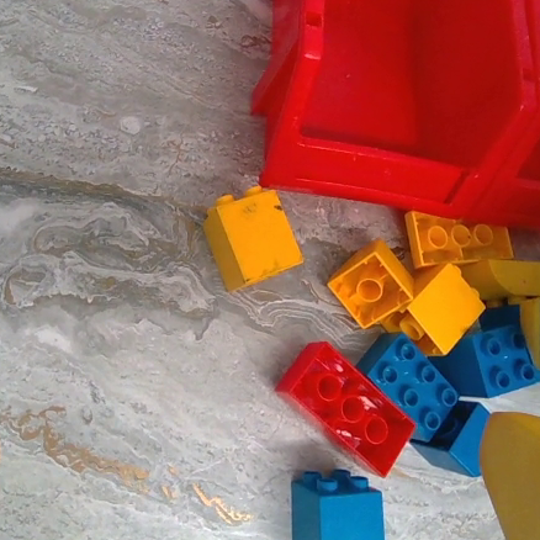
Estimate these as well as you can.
<question>To get the yellow cube seen at 252,238 sliding toward the red brick seen at 345,407, which side of it do I hit, left or right, camera view?</question>
<answer>left</answer>
<question>Were the red brick seen at 345,407 swapped with the yellow cube seen at 252,238, would the red brick seen at 345,407 move toward the left side of the frame?</question>
<answer>yes</answer>
